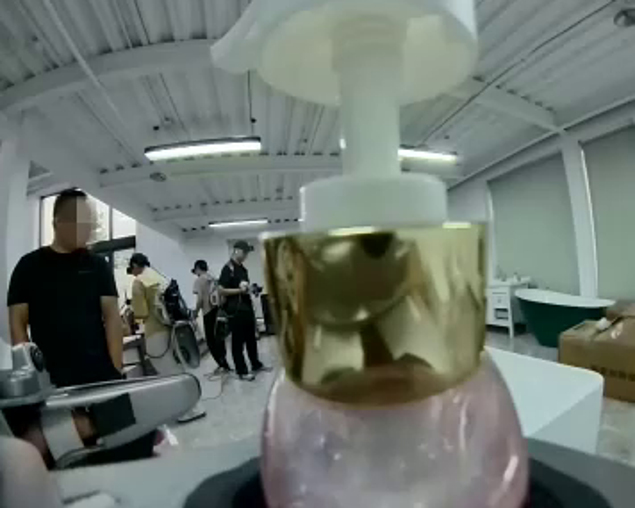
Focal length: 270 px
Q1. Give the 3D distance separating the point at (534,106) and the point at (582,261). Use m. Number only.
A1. 1.98

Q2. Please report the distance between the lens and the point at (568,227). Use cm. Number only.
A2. 252

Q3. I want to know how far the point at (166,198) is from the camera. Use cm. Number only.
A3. 486

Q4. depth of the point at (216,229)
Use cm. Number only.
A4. 662

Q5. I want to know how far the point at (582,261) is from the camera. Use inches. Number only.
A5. 88

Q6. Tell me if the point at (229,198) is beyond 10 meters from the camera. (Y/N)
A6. N.

